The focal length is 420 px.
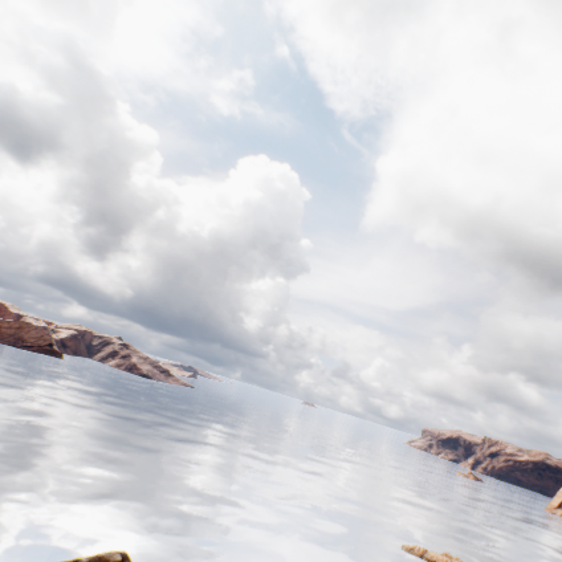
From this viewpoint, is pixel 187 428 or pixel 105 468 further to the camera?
pixel 187 428

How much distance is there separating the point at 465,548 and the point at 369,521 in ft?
36.7

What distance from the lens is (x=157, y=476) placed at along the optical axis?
37.4 meters

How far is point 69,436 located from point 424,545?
3704 cm

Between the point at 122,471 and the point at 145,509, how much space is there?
28.2 ft

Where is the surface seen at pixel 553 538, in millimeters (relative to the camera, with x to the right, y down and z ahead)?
(44454, 42192, 60634)

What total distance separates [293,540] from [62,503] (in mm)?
16167

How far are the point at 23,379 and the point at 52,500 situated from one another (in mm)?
50622

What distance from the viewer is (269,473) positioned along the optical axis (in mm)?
51049

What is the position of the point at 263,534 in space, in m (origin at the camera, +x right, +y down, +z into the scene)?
(-1.25, 19.15, 29.80)

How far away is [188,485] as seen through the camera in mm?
37124

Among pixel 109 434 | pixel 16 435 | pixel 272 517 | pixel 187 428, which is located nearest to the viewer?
pixel 272 517

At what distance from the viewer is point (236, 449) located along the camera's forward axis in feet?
200

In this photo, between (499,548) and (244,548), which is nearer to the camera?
(244,548)

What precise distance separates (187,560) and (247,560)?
4.06 metres

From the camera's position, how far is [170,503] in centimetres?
3148

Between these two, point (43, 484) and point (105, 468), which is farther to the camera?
point (105, 468)

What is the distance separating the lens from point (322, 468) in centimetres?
6566

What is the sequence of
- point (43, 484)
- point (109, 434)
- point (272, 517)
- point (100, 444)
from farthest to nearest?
point (109, 434) > point (100, 444) > point (272, 517) > point (43, 484)

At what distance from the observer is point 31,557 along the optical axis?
19526 mm

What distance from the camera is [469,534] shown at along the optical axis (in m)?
47.7

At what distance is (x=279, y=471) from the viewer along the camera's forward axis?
54117 mm

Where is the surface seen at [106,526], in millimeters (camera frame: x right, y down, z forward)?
(-10277, 14851, 24686)
